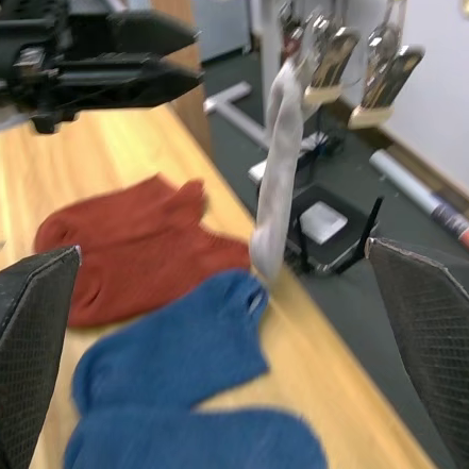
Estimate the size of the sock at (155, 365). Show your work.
Physical span ≈ 15.6 cm
Edges: (76, 405), (261, 313)
Span in pixels = √((261 - 76)² + (405 - 313)²) = 207 px
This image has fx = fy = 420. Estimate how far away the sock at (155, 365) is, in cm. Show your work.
Distance from the camera = focal length × physical span / span in pixels = 420 × 15.6 / 207 = 31.7 cm
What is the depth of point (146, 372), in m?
0.321
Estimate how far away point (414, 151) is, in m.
1.168
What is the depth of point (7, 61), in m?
0.200
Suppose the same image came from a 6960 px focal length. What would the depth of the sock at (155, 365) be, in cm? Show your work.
Distance from the camera = focal length × physical span / span in pixels = 6960 × 15.6 / 207 = 524.5 cm
